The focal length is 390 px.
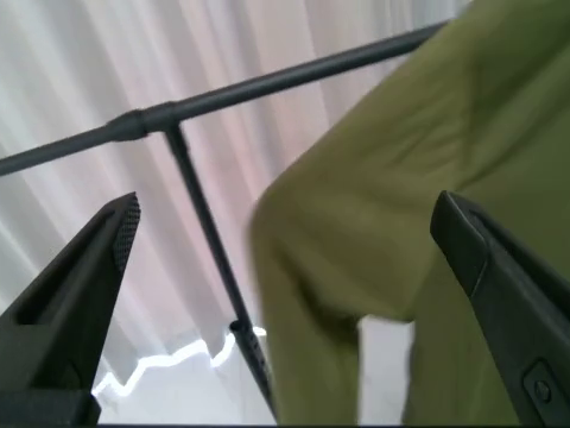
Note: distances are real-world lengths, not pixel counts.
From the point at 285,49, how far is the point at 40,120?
0.705m

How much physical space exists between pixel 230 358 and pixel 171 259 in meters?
0.483

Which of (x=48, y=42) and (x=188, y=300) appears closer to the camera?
(x=48, y=42)

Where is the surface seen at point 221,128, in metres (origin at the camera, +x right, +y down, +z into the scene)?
(-0.190, -0.252, 1.140)

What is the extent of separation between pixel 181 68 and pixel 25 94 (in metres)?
0.425

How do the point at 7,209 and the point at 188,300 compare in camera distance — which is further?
the point at 188,300

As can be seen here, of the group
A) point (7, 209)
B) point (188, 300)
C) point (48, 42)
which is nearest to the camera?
point (48, 42)

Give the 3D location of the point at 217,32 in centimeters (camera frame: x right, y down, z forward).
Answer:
(-17.5, -47.0, 99.0)

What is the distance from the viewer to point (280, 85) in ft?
1.552

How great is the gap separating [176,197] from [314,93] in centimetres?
54.3

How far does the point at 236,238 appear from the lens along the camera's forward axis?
1.264 meters

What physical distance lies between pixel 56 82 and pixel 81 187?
308 mm

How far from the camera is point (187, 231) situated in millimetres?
1312

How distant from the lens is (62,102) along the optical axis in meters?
1.008

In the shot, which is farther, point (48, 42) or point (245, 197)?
point (245, 197)

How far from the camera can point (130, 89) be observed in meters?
1.039

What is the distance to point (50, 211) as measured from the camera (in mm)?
1157

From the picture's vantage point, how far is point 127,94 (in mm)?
1047

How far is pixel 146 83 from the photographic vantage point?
3.398 ft

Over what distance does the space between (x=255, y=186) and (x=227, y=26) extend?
0.467 metres

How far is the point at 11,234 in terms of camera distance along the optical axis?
113.5 centimetres

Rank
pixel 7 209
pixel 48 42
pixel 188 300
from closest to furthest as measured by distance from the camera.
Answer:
pixel 48 42 < pixel 7 209 < pixel 188 300

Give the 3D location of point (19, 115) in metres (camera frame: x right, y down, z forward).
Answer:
(-0.734, -0.272, 1.007)
